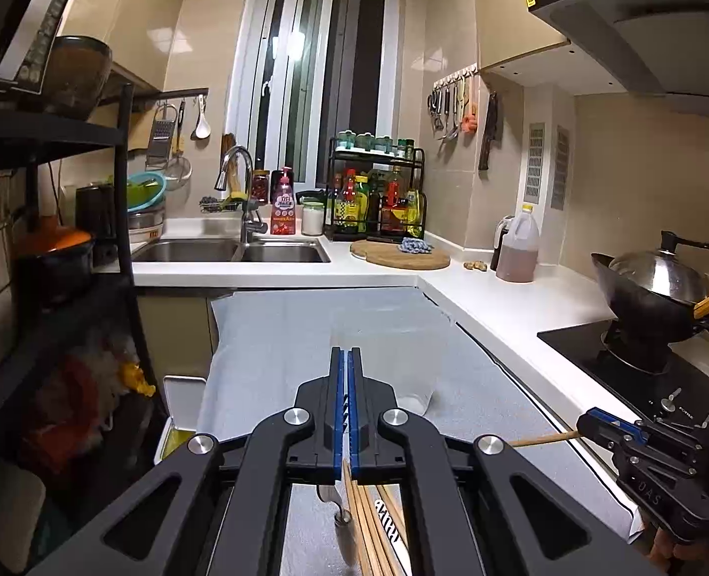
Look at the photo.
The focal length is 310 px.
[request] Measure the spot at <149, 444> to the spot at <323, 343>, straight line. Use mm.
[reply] 653
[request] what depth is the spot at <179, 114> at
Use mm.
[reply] 1003
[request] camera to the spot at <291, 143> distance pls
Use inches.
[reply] 50.7
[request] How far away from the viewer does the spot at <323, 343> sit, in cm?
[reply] 57.2
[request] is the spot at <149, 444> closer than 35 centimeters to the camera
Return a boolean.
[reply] false
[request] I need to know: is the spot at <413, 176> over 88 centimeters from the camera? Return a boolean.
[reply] true
